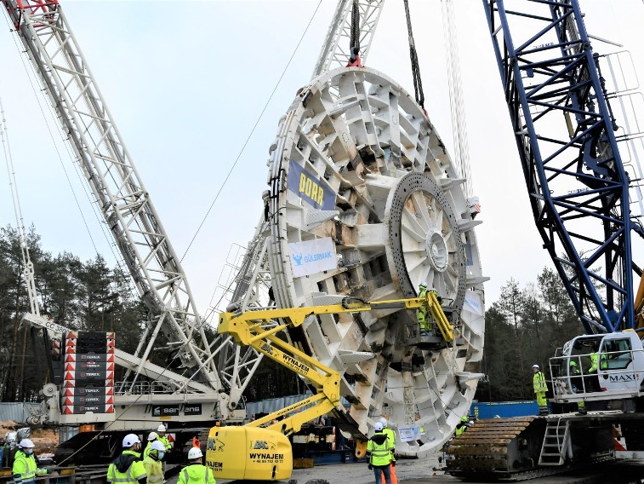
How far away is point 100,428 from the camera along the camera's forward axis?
694 inches

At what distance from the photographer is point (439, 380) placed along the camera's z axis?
1645 cm

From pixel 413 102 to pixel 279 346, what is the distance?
843 centimetres

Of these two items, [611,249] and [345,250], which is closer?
[345,250]

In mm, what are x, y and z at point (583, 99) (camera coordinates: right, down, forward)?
(7818, -4265, 19190)

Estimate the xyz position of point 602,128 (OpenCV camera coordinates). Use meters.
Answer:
(8.18, -3.31, 18.67)

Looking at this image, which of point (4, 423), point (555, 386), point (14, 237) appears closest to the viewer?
point (555, 386)

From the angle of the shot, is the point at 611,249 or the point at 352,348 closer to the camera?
the point at 352,348

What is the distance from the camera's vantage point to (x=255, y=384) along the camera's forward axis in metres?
55.5

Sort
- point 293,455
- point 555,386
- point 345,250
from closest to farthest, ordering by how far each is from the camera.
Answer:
point 555,386
point 345,250
point 293,455

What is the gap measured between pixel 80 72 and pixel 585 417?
18.1 metres

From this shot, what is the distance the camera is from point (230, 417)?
20.9 meters

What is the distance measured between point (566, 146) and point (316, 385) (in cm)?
1147

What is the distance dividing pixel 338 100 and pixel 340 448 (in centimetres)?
965

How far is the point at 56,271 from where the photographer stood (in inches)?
1805

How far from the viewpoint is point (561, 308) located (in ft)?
170

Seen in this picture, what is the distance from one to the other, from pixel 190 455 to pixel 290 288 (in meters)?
5.09

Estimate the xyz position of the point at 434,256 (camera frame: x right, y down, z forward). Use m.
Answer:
(2.69, 0.36, 15.42)

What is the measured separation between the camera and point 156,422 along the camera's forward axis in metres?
18.7

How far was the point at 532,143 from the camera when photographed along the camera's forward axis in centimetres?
1887

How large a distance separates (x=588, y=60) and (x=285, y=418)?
1392cm

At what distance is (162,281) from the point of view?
21274 mm
